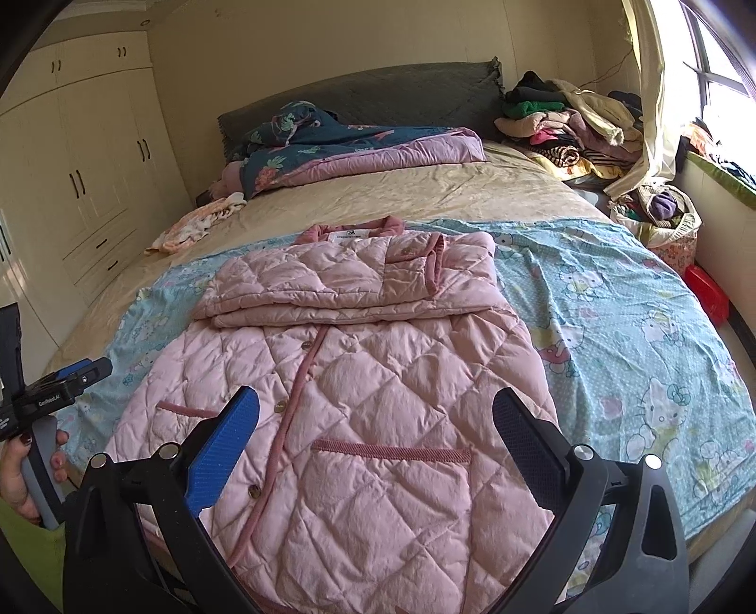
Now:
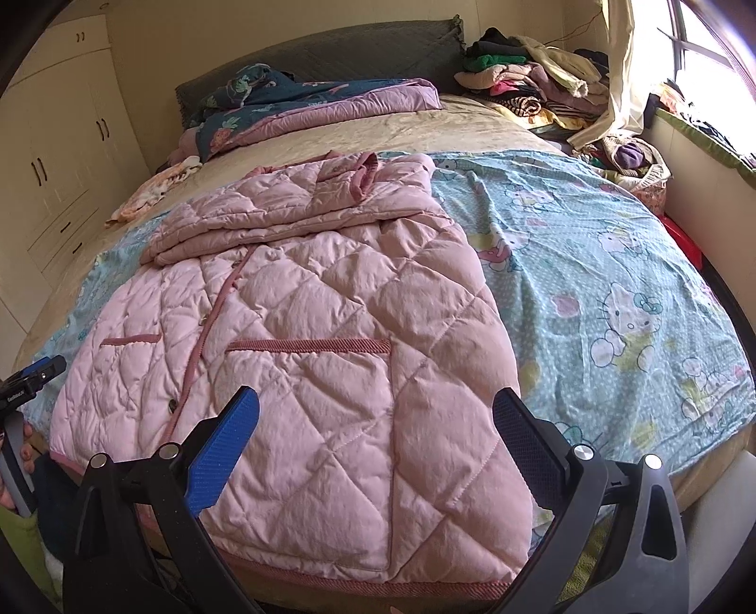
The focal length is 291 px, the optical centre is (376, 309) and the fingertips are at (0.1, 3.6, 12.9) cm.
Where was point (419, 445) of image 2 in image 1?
[493, 538]
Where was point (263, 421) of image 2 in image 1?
[361, 521]
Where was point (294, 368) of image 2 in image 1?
[386, 473]
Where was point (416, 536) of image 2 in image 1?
[484, 602]
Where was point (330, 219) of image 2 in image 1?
[404, 311]
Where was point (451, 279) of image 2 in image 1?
[522, 391]
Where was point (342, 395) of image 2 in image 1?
[432, 500]
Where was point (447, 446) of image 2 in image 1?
[514, 539]
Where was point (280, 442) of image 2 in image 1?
[379, 538]
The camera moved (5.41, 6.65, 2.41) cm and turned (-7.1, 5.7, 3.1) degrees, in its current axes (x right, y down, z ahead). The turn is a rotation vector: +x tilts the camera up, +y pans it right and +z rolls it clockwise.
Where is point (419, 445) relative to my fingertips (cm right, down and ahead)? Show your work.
Match in image 1: (493, 538)
Lens distortion: too large to triangulate
Depth by eye ≈ 15.8 cm
Right of the camera ≈ 2.6 cm
Down from the camera ≈ 8.0 cm
From the fingertips = (right, down, depth) - fingertips = (2.6, 8.0, 15.8) - (0.1, 3.6, 12.9) = (2.5, 4.4, 2.9) cm
Is that point where the fingertips would close? no
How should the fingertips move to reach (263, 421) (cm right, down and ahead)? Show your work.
Match in image 1: (361, 521)
Lens distortion: too large to triangulate
Depth by eye ≈ 17.8 cm
Right of the camera ≈ -7.7 cm
Down from the camera ≈ 7.7 cm
From the fingertips = (right, down, depth) - fingertips = (-7.7, 7.7, 17.8) - (0.1, 3.6, 12.9) = (-7.8, 4.1, 4.9) cm
Is that point where the fingertips would close? no
